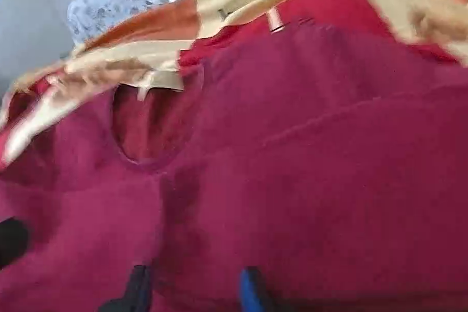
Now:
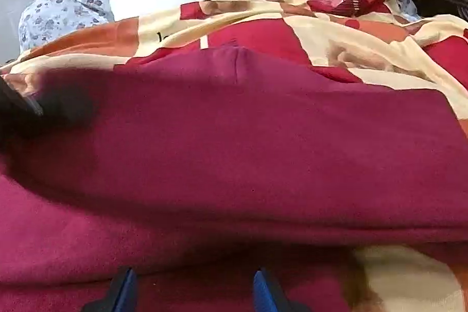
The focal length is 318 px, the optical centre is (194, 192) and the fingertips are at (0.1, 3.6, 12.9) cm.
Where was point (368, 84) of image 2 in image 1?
out of view
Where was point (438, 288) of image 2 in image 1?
out of view
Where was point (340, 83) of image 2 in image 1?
[441, 65]
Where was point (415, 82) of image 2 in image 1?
out of view
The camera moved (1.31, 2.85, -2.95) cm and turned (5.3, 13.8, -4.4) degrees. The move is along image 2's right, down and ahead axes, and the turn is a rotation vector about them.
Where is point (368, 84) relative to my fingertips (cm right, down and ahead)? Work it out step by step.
In image 1: out of view, so can't triangulate
Estimated depth ≈ 21.7 cm
Right of the camera ≈ 14.0 cm
Down from the camera ≈ -8.7 cm
From the fingertips = (right, down, depth) - fingertips = (14.0, -8.7, 21.7) - (0.1, 3.6, 12.9) = (13.9, -12.3, 8.8) cm
If I closed now, would that point be between the fingertips? no
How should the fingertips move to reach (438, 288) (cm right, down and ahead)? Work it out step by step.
In image 1: out of view, so can't triangulate
Estimated depth ≈ 11.5 cm
Right of the camera ≈ 11.9 cm
Down from the camera ≈ 4.7 cm
From the fingertips = (right, down, depth) - fingertips = (11.9, 4.7, 11.5) - (0.1, 3.6, 12.9) = (11.8, 1.1, -1.4) cm
If I closed now, would that point be between the fingertips? no
